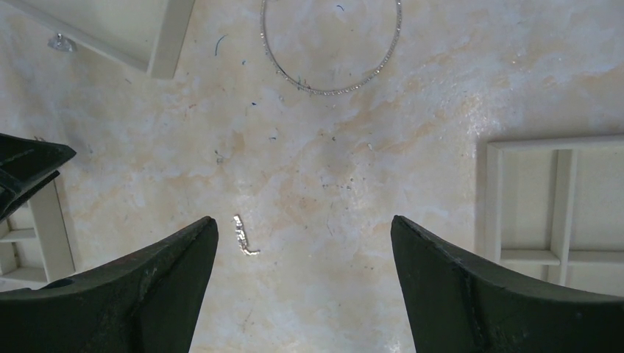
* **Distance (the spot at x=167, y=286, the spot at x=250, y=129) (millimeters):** 202
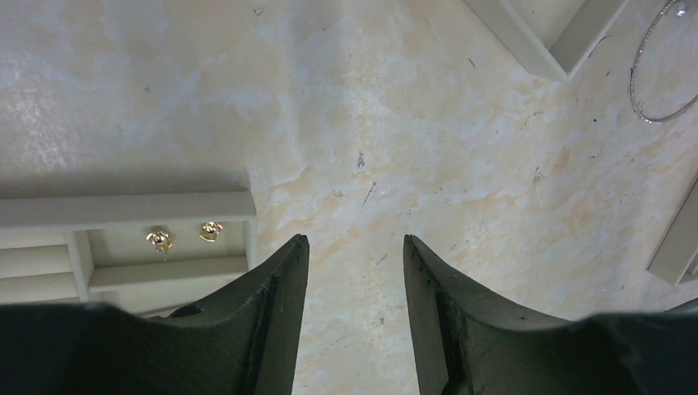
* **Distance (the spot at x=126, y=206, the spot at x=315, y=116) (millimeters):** 106
